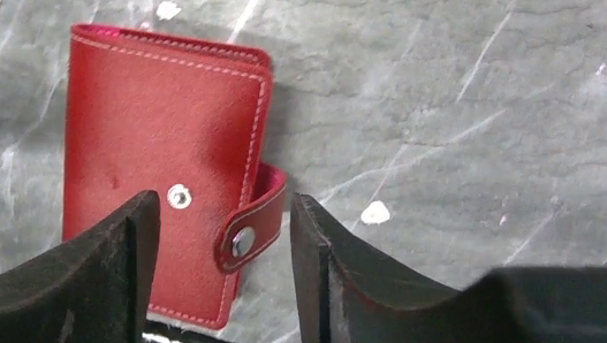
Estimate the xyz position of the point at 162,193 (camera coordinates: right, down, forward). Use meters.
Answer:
(-0.051, 0.008, 0.178)

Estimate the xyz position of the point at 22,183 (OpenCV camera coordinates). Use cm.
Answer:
(-12.3, 0.6, 20.6)

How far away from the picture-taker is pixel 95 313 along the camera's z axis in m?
0.09

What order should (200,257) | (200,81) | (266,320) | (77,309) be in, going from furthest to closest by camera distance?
(266,320), (200,257), (200,81), (77,309)

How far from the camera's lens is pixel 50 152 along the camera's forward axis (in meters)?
0.20

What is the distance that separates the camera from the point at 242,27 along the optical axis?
0.570 ft

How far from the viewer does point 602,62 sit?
16.5cm

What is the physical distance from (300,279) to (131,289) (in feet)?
0.14

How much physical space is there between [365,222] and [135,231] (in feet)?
0.32

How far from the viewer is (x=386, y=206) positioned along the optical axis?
189 millimetres

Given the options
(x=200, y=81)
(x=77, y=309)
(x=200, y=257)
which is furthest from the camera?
(x=200, y=257)

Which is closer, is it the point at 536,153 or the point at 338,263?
the point at 338,263

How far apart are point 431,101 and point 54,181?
155 mm

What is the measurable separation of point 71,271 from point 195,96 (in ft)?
0.30

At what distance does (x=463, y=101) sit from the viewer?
173 mm

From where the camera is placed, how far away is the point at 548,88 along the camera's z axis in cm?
16.9

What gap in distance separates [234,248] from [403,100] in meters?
0.08

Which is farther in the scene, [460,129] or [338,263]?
[460,129]

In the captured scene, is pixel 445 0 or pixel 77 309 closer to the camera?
pixel 77 309

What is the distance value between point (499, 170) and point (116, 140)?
5.27 inches

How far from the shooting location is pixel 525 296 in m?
0.04

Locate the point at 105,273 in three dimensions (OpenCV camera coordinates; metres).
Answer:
(-0.038, 0.019, 0.092)

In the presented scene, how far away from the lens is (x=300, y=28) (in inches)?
6.75
